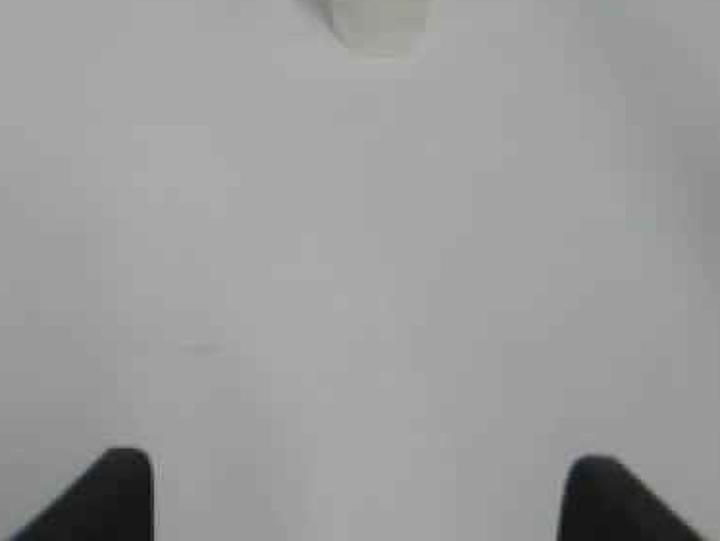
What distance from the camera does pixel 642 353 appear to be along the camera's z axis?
41.6 cm

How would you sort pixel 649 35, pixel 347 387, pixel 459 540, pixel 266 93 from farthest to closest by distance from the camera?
pixel 649 35 > pixel 266 93 > pixel 347 387 > pixel 459 540

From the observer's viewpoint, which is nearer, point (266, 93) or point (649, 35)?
point (266, 93)

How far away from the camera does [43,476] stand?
365mm

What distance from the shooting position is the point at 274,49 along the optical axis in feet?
1.732

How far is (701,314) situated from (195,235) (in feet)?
0.767

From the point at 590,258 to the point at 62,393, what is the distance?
0.243m

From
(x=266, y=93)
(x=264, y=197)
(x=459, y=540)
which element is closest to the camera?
(x=459, y=540)

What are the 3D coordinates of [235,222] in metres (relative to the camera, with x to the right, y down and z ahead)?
(-0.059, -0.023, 0.448)

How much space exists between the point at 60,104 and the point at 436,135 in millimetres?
196

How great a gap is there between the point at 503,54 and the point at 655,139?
0.322 feet

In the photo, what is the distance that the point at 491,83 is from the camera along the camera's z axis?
1.708ft

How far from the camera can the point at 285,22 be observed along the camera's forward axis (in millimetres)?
543

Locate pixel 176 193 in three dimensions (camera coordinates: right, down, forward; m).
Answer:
(-0.089, -0.037, 0.456)

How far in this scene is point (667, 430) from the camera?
1.290 ft

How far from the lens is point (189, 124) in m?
0.486

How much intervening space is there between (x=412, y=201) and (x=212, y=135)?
0.358 ft

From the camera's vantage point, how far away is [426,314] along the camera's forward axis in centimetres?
42.2

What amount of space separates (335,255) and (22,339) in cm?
14.2

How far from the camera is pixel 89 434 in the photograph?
37.6 cm

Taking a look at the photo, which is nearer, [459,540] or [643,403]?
[459,540]

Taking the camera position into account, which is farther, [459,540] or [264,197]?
[264,197]

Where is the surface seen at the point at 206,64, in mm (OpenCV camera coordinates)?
(-84, -113, 516)
